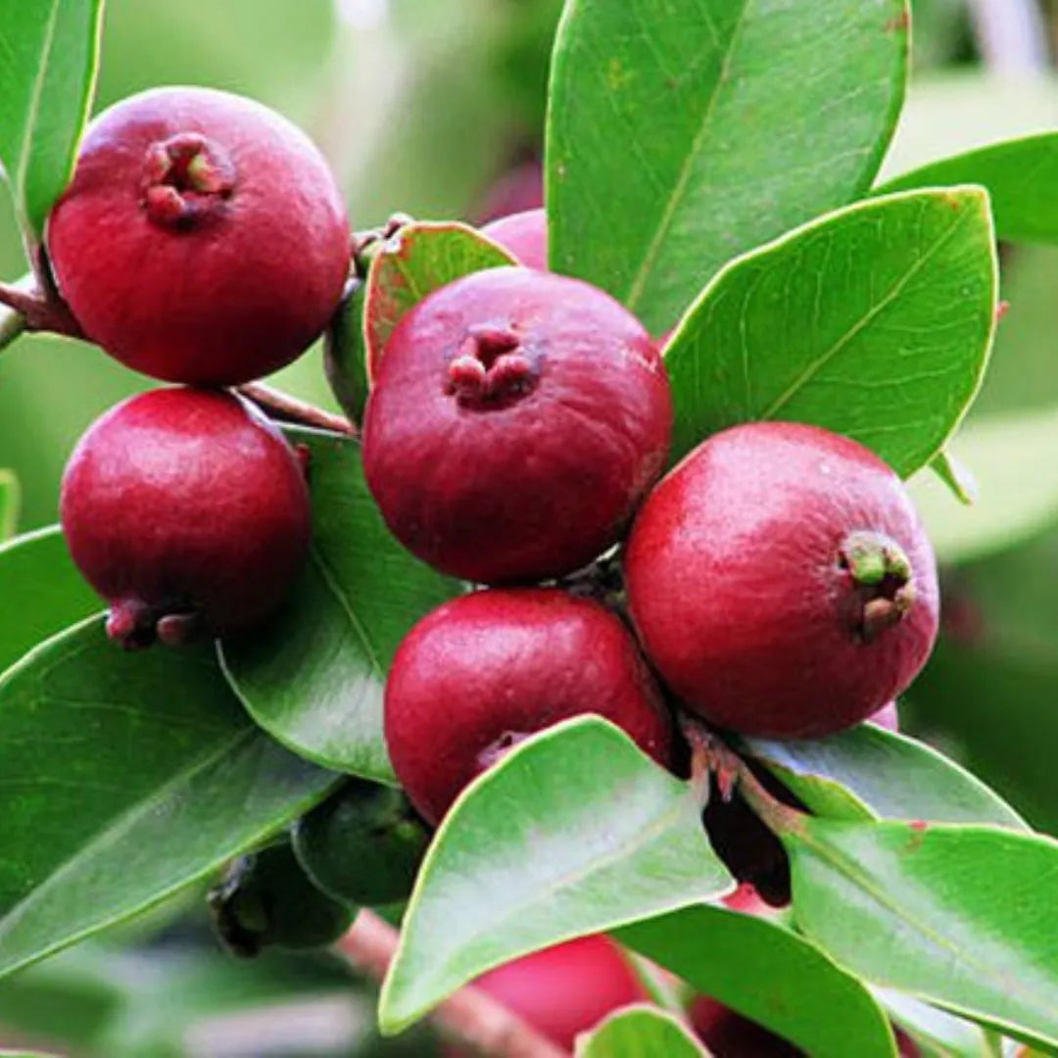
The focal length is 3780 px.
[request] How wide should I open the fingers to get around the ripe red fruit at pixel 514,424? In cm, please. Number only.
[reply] 2.7
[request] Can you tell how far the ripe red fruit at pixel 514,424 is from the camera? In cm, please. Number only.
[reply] 31.5
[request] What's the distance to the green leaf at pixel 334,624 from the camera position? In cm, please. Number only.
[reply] 34.2
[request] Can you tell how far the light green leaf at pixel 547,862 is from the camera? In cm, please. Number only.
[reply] 29.1
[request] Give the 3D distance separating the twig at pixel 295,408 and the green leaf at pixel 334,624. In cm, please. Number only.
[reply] 2.2
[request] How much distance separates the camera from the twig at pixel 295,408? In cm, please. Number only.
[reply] 35.1
